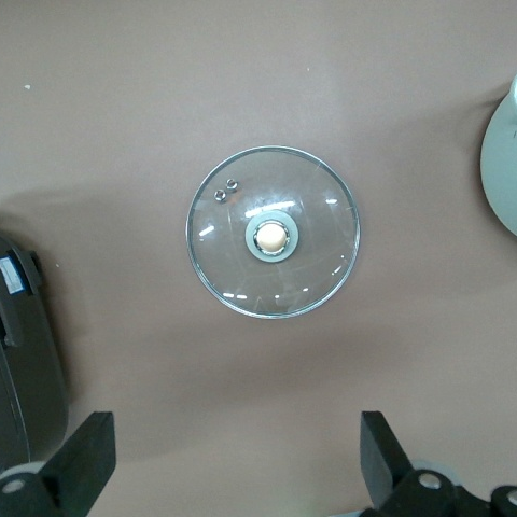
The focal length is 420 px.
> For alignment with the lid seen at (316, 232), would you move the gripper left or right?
right
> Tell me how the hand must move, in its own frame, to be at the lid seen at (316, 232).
3.2 inches to the right, 2.7 inches up and 16.7 inches forward
